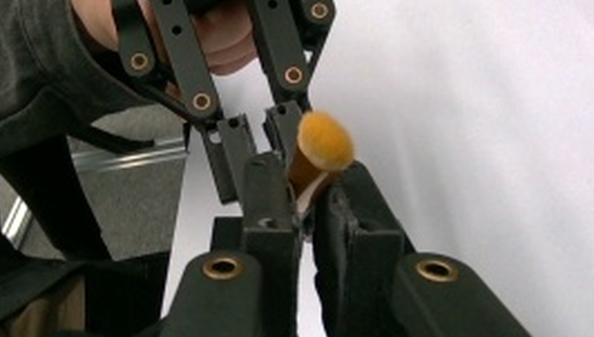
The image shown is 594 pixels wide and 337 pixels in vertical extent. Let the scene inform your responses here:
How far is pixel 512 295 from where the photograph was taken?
0.738 feet

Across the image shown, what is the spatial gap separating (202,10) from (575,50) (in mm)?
252

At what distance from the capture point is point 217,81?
0.383m

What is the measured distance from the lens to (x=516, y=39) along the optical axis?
339 mm

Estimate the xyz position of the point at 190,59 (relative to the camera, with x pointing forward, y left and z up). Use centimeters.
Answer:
(15.4, 3.5, 3.6)

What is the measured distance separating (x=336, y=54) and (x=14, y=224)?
1109 millimetres

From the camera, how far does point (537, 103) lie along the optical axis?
0.297 metres

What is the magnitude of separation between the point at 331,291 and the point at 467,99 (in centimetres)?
25.9

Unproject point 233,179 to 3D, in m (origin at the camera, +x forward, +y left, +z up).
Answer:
(0.152, 0.020, -0.003)

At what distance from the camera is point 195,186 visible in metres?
0.314

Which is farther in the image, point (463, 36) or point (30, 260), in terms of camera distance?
point (30, 260)

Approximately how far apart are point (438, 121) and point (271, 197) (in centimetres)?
24.0

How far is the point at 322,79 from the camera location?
1.174ft

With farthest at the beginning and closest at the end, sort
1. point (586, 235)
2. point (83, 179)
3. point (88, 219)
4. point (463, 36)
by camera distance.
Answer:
1. point (83, 179)
2. point (88, 219)
3. point (463, 36)
4. point (586, 235)

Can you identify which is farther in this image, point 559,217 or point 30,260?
point 30,260

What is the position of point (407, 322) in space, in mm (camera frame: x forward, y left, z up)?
(67, -14, -20)

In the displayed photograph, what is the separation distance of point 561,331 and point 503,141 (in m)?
0.110

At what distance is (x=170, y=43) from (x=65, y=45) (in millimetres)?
126

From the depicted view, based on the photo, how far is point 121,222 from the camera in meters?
1.153

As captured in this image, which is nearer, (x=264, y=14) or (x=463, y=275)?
(x=463, y=275)

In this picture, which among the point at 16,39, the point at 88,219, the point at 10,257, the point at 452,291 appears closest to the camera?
the point at 452,291

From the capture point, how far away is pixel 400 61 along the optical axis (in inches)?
13.80

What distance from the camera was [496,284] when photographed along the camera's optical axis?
0.230 meters
